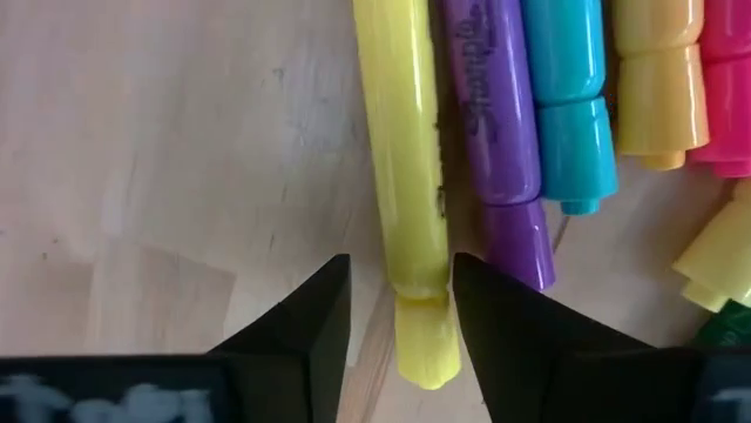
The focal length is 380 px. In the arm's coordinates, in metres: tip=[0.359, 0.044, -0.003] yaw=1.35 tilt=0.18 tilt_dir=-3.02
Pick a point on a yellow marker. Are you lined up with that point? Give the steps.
Yellow marker: at (405, 176)
Going straight down, the gripper lands at: (409, 273)
Error right in the image ≈ -0.002 m
Error up in the image ≈ 0.029 m
Image right, in the arm's axes = (cos(yaw), sin(yaw)) = (cos(1.35), sin(1.35)) = (0.219, 0.976)
Image up, in the arm's axes = (-sin(yaw), cos(yaw)) = (-0.976, 0.219)
Move = error right × image right + error up × image up = -0.002 × (0.219, 0.976) + 0.029 × (-0.976, 0.219) = (-0.029, 0.004) m
Goal = tip + move = (0.359, 0.044) + (-0.029, 0.004) = (0.330, 0.048) m
Distance to move = √((-0.029)² + 0.004²) = 0.029 m
Lined up (within 0.02 m)? 0.029 ≥ 0.02, so no
